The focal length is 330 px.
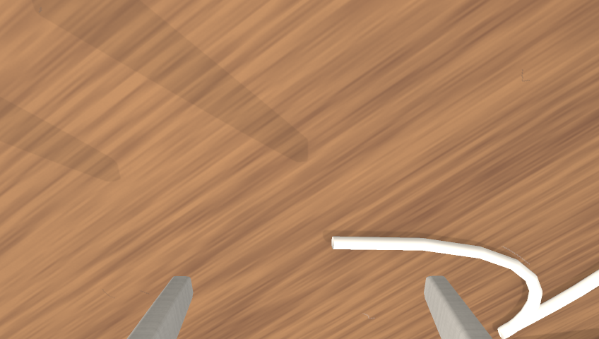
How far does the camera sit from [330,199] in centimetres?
17.2

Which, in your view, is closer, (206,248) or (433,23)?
(433,23)

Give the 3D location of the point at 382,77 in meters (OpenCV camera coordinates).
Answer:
(0.038, -0.042, 0.151)

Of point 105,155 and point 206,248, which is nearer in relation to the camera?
point 105,155

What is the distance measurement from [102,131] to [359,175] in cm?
12.4

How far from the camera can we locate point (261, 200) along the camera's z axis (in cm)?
16.9

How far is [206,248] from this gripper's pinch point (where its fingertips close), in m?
0.075

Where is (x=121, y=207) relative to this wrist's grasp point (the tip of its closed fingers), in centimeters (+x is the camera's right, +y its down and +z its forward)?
(-9.2, -2.5, 3.9)

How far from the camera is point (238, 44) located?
141 millimetres

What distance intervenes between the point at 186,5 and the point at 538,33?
0.511 ft

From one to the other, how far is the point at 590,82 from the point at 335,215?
0.461ft

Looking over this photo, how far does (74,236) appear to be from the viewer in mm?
169

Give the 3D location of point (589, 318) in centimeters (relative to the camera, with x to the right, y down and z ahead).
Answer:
(19.6, 10.1, 22.2)

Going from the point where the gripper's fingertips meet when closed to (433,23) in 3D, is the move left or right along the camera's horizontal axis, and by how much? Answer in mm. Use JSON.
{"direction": "right", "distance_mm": 56}

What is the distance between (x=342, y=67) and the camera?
0.148 meters

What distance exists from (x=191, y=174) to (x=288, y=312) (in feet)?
0.340

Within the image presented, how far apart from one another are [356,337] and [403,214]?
92mm

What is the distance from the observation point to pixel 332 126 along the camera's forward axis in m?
0.158

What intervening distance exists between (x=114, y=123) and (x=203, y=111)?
0.134 feet

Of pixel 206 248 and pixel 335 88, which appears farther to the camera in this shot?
pixel 206 248

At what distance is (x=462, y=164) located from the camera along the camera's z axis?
0.171 metres

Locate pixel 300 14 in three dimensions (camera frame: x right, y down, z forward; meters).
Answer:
(0.000, -0.066, 0.139)

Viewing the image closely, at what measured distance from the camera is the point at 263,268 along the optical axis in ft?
0.609

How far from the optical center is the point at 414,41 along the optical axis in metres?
0.146
